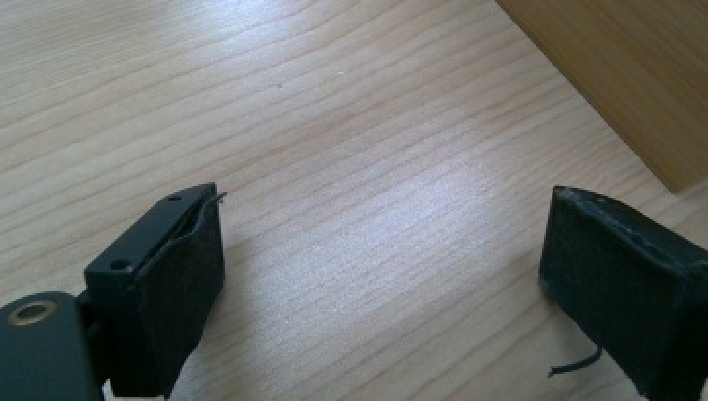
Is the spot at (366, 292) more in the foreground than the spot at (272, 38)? yes
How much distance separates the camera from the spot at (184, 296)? 73 mm
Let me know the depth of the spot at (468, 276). 107 mm
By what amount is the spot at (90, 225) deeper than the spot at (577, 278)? 29 mm
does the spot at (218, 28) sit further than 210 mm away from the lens no
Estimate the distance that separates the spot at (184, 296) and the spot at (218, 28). 105 mm
